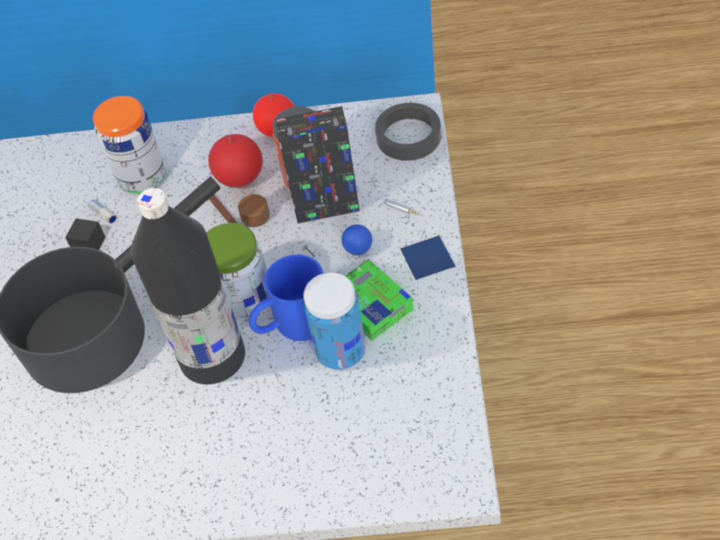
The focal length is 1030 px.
How far into the scene is the block located at (85, 234), counting from the camera? Answer: around 1.45 metres
Report the point-to-point distance between the ball located at (356, 240) and the block located at (85, 234). Answer: around 0.39 metres
is the spot at (120, 176) nearer to camera compared to the jar located at (239, 266) Answer: nope
What's the camera's distance to the spot at (404, 108)? Answer: around 1.56 metres
Range to the ball located at (356, 240)? Answer: around 1.40 metres
Report the depth value at the spot at (222, 286). Answer: around 1.23 metres
